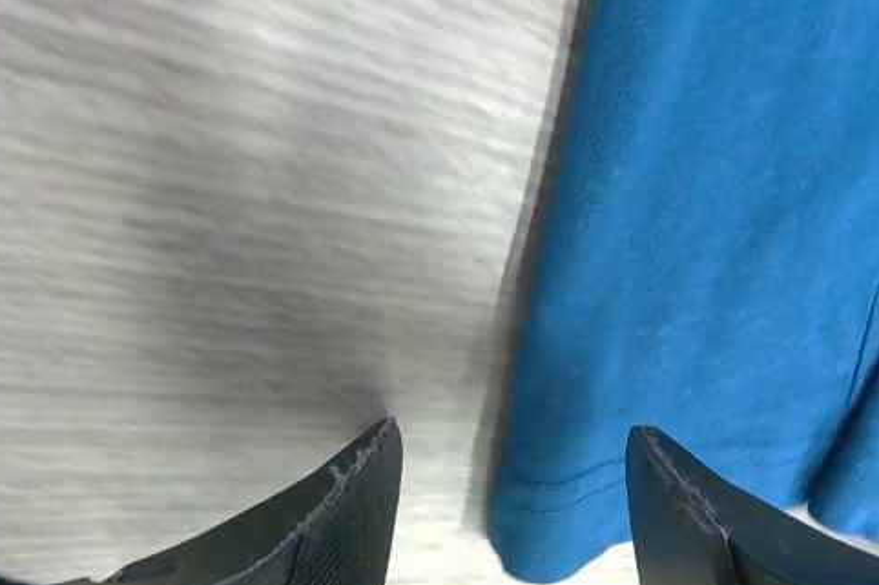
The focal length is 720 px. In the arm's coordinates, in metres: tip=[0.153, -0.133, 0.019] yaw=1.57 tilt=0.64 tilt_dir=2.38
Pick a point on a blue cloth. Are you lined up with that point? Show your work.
Blue cloth: at (841, 135)
Spot straight below the gripper: (490, 414)
Error right in the picture: about 0.092 m
Error up in the picture: about 0.055 m
Picture right, in the arm's axes = (cos(yaw), sin(yaw)) = (cos(1.57), sin(1.57)) = (0.001, 1.000)
Picture up, in the arm's axes = (-sin(yaw), cos(yaw)) = (-1.000, 0.001)
Move = error right * picture right + error up * picture up = 0.092 * (0.001, 1.000) + 0.055 * (-1.000, 0.001) = (-0.055, 0.092) m
Goal = tip + move = (0.153, -0.133) + (-0.055, 0.092) = (0.098, -0.041) m
Length of the move = sqrt((-0.055)^2 + 0.092^2) = 0.107 m
Lined up (within 0.02 m)? 0.107 >= 0.02, so no
